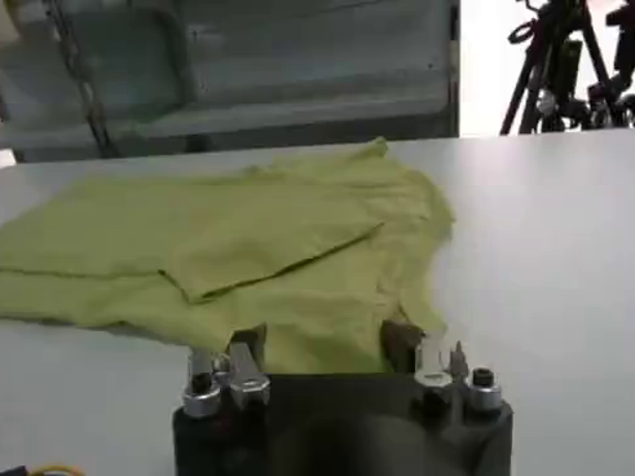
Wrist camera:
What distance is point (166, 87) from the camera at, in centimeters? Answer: Approximately 147.7cm.
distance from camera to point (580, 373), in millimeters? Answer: Depth: 205mm.
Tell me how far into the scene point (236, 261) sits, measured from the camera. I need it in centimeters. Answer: It's 34.9cm away.
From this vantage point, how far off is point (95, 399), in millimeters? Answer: 241mm, roughly.
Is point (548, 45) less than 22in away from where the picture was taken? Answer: No
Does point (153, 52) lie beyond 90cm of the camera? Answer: Yes
